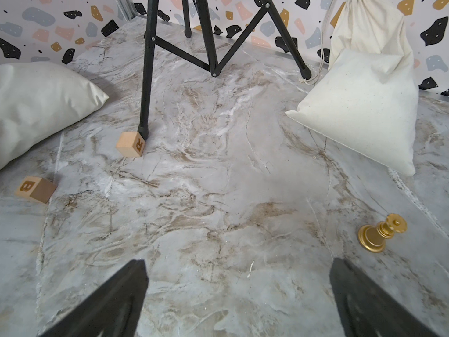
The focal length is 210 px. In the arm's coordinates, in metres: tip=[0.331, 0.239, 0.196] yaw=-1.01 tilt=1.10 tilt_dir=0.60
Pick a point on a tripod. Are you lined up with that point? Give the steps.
Tripod: pixel (213, 66)
Where the gripper would land if lowered vertically: (254, 296)
Offset right in the image ≈ -0.069 m
Offset up in the image ≈ 0.357 m
Image right, in the arm's axes = (cos(yaw), sin(yaw)) = (cos(-1.01), sin(-1.01)) = (0.532, -0.847)
Image up, in the arm's axes = (-sin(yaw), cos(yaw)) = (0.847, 0.532)
Move = offset right × image right + offset up × image up = -0.069 × (0.532, -0.847) + 0.357 × (0.847, 0.532) = (0.266, 0.248) m
Goal = tip + move = (0.331, 0.239) + (0.266, 0.248) = (0.597, 0.487) m
Distance to move = √(0.266² + 0.248²) = 0.364 m
Lined up (within 0.02 m)? 0.364 ≥ 0.02, so no
